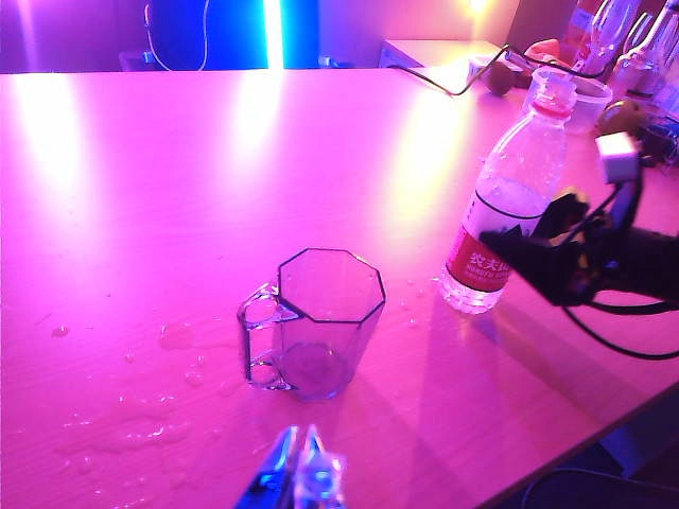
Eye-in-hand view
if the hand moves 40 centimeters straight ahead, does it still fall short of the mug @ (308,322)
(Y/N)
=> N.
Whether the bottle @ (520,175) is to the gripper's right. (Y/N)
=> Y.
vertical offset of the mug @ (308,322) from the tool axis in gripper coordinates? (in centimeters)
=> 11.6 centimeters down.
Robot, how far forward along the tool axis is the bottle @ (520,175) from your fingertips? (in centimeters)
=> 32.7 centimeters.
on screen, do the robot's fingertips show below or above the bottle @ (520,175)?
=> Below.
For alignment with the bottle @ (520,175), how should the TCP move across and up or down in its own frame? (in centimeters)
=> 15.1 centimeters to the right, 5.9 centimeters down.
